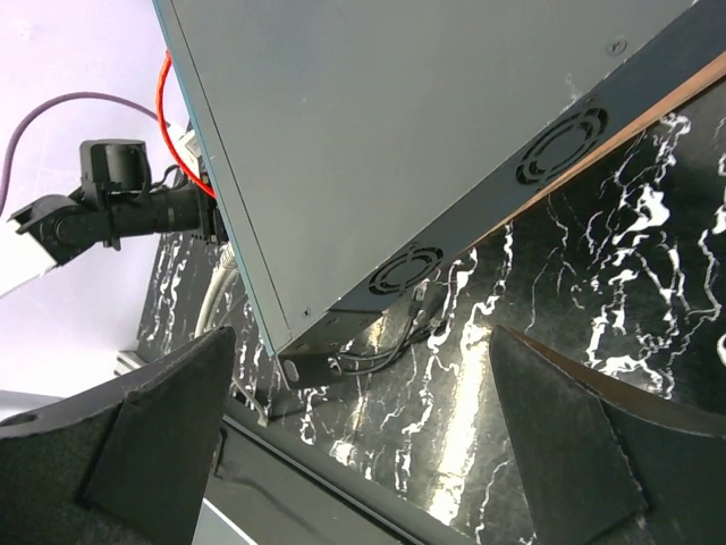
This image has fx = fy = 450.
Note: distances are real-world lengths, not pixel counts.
the point at (464, 103)–the point at (61, 148) distance ... 0.874 meters
depth reading for the point at (318, 26) ... 0.223 meters
the point at (61, 148) depth from viewpoint ... 0.791 meters
depth to the point at (35, 298) ... 0.807 meters
farther target (the point at (464, 103), the point at (523, 308)) ... The point at (523, 308)
farther from viewpoint the point at (629, 260) vs the point at (280, 414) ... The point at (280, 414)
